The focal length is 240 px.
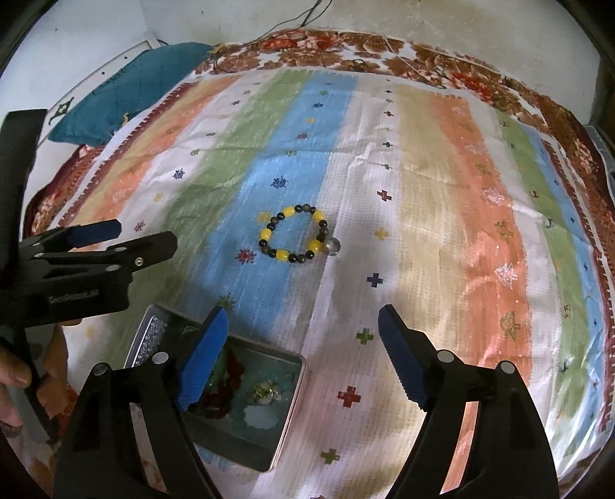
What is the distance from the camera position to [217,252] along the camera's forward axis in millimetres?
262

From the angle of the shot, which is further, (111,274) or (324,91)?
(324,91)

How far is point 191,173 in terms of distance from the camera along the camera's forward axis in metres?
0.34

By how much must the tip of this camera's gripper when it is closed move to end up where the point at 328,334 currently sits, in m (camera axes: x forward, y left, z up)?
(0.081, -0.019, -0.041)

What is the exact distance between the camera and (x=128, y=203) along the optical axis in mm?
318

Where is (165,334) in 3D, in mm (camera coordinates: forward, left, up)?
(180, 131, -77)

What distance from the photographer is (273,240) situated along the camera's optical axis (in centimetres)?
26.7

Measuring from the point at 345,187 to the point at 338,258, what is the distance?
0.334 ft

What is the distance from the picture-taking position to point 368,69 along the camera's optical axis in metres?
0.51

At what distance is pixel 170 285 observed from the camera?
24.0 cm

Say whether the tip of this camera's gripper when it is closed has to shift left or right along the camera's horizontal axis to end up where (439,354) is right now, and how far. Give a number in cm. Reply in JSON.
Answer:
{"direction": "right", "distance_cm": 5.0}

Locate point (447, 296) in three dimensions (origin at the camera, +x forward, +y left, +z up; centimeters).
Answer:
(21.9, -15.1, -4.8)

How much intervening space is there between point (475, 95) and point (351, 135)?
0.50 metres

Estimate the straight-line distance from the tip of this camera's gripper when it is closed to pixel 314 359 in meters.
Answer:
0.09

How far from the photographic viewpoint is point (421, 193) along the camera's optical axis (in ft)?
0.92

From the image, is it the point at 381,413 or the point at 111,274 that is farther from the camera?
the point at 381,413

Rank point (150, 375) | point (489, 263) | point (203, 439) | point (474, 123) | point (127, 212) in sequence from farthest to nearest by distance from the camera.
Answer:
point (474, 123)
point (127, 212)
point (489, 263)
point (203, 439)
point (150, 375)

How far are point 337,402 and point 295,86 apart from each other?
0.59m

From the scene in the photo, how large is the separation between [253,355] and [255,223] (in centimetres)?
15.3

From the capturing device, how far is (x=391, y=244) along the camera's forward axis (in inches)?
9.73

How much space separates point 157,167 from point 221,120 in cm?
16.3

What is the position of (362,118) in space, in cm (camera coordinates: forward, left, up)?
(37.6, -10.1, 24.2)

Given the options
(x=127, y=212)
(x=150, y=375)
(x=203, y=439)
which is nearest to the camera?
(x=150, y=375)

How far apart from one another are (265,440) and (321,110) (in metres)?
0.51

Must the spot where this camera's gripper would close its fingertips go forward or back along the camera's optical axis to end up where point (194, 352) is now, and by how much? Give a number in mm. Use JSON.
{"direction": "back", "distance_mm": 52}

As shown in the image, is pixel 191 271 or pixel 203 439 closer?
pixel 203 439

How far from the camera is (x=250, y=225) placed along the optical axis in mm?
281
